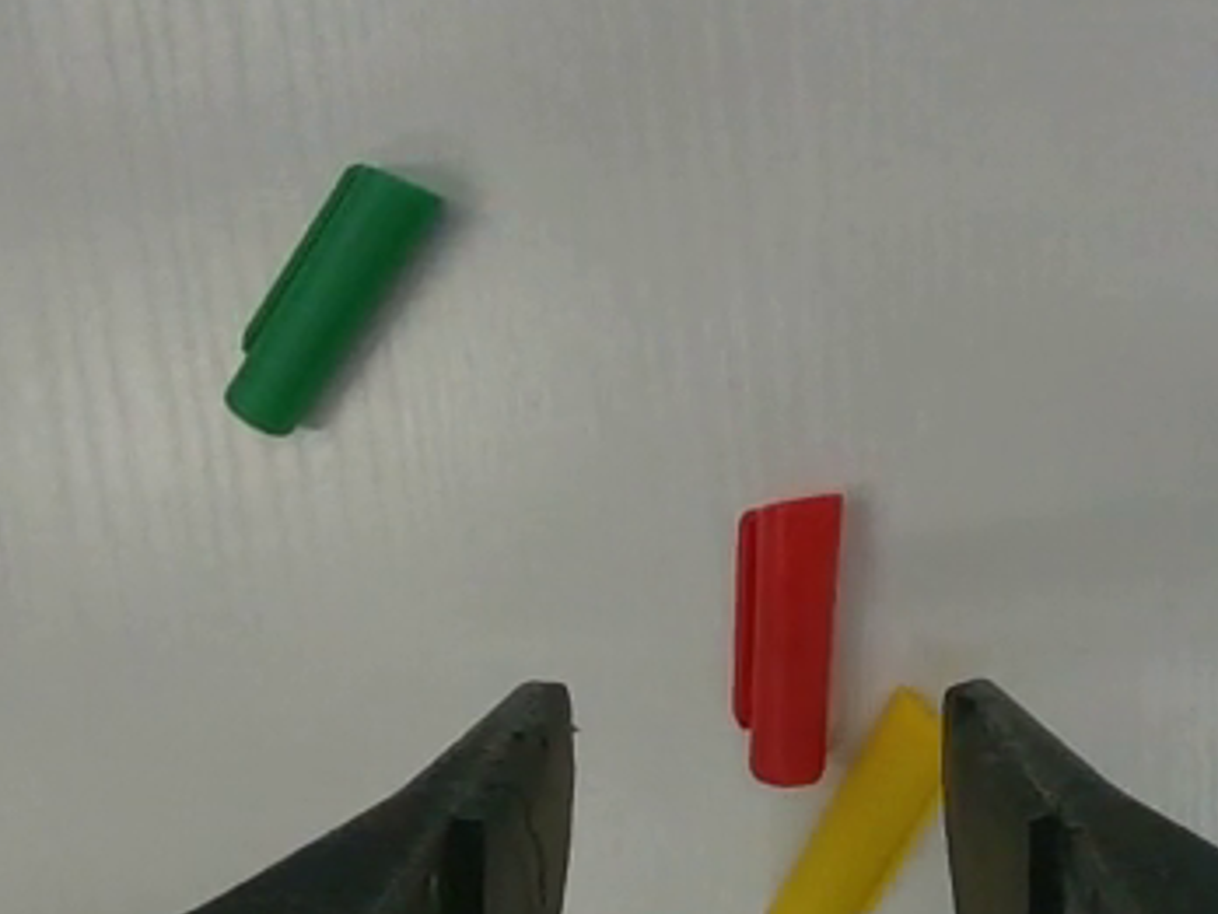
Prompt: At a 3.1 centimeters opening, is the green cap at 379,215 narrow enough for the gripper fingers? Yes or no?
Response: yes

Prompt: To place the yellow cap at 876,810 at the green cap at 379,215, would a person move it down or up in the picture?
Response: up

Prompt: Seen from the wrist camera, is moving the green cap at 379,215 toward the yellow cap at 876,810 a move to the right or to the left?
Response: right

